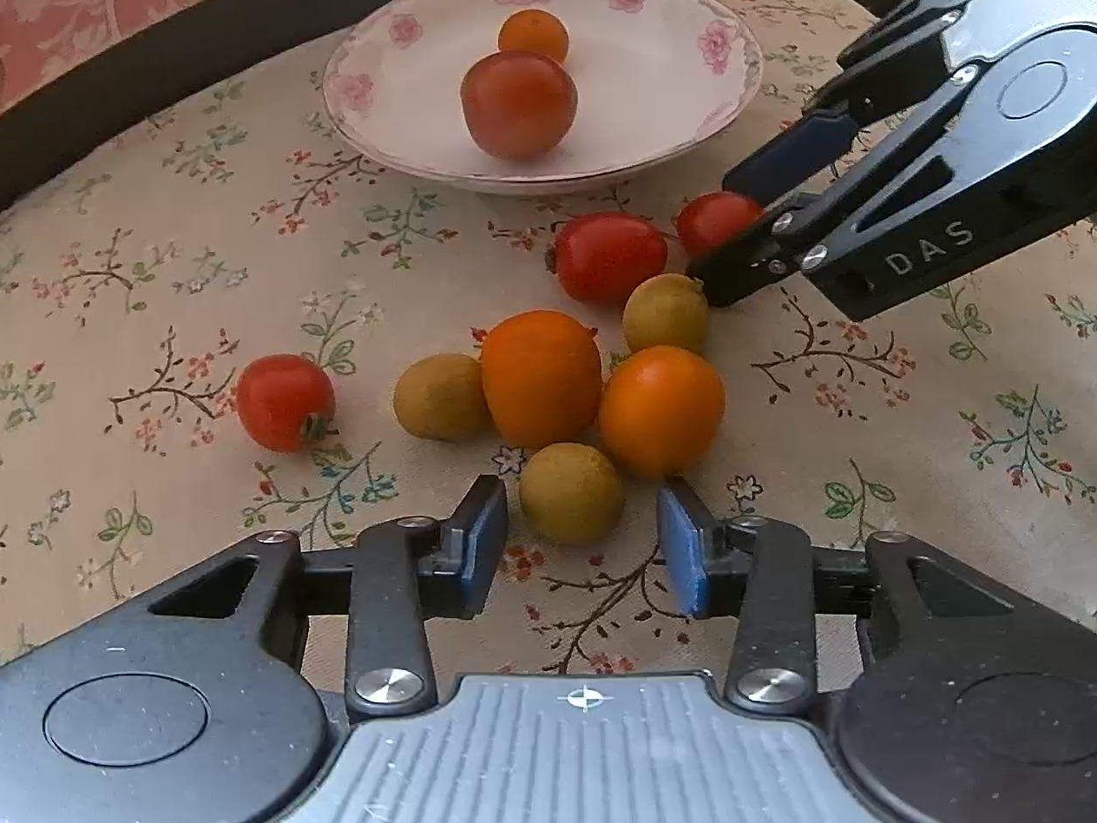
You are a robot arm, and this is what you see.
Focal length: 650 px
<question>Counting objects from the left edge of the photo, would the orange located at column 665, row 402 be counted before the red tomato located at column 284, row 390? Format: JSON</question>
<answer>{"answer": "no"}</answer>
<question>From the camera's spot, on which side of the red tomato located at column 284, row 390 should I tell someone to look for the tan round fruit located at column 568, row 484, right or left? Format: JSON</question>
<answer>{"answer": "right"}</answer>
